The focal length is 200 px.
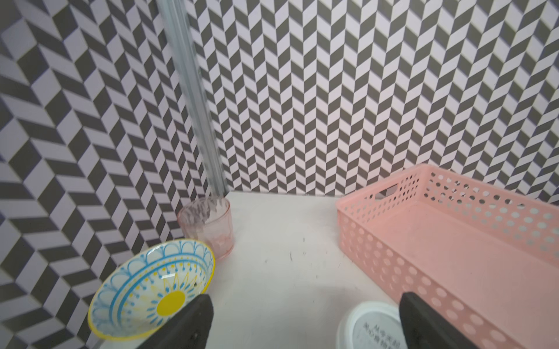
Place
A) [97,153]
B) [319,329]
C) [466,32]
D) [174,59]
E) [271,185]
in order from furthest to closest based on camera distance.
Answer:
[271,185], [174,59], [466,32], [97,153], [319,329]

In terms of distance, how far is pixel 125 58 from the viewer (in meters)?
0.292

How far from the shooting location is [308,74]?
387 millimetres

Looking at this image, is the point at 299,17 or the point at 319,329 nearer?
the point at 319,329

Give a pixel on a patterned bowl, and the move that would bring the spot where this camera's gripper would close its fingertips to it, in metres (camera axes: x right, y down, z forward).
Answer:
[151,287], offset (-0.181, 0.074, 0.154)

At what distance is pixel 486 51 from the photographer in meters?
0.329

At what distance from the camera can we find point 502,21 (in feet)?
1.016

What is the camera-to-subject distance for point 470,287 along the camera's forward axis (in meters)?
0.259

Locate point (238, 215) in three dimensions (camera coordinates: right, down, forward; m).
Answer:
(-0.109, 0.062, 0.400)

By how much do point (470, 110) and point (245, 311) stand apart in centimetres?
50.2

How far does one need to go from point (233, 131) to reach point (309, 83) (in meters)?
0.204

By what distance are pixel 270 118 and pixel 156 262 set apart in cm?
32.2

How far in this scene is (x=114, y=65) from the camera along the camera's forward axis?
0.914ft

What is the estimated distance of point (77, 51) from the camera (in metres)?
0.236

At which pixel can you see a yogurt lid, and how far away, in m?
(371,327), 0.158 m

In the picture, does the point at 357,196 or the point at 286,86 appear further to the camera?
the point at 286,86

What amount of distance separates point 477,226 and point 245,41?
0.542 meters

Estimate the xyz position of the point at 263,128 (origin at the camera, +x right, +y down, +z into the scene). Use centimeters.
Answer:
(-6.5, -11.8, 44.9)

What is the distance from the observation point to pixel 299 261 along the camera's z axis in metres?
0.299
